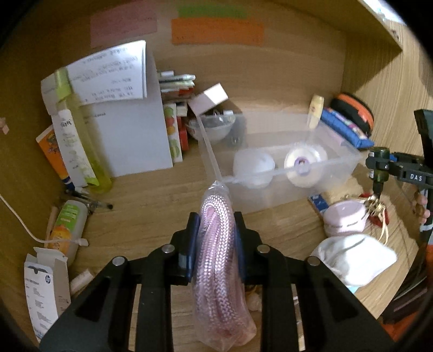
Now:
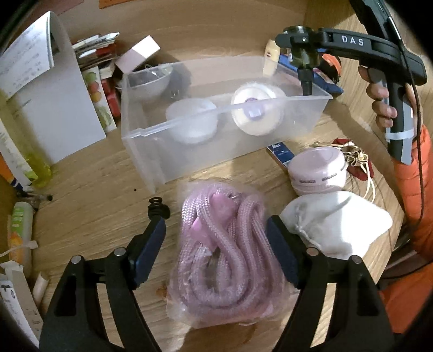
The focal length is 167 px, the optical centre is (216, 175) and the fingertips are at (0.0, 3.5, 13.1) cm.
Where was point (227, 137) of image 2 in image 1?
[279, 186]
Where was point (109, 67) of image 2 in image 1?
[184, 106]
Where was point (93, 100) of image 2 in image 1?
[168, 132]
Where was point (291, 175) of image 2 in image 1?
[325, 221]
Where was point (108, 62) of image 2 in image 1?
[184, 101]
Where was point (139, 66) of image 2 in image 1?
[209, 110]
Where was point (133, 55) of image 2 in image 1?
[205, 100]
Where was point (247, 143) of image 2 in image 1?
[293, 193]
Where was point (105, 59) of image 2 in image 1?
[183, 99]
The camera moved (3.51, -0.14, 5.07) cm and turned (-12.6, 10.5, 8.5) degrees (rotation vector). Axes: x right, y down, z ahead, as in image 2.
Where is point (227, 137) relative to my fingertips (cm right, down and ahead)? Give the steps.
In image 1: (279, 186)
Lens distortion: too large to triangulate
Depth by eye ≈ 15.5 cm
Right of the camera = (x − centre x) × depth / focal length = (227 − 216) × 15.5 / 167 = 1.0 cm
Down from the camera = (y − centre y) × depth / focal length = (137 − 175) × 15.5 / 167 = -3.5 cm
Offset = (right, down, depth) − fingertips = (1.0, -3.5, 15.5) − (0.0, 3.5, 13.1) = (1.0, -7.0, 2.4) cm
Between the fingers? no
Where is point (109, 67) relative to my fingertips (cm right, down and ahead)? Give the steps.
In image 1: (184, 106)
Lens distortion: too large to triangulate
Depth by eye ≈ 15.9 cm
Right of the camera ≈ -15.0 cm
Down from the camera ≈ -15.1 cm
Offset = (right, down, depth) − fingertips = (-15.0, -15.1, 15.9) − (0.0, 3.5, 13.1) = (-15.0, -18.6, 2.8) cm
Between the fingers? no
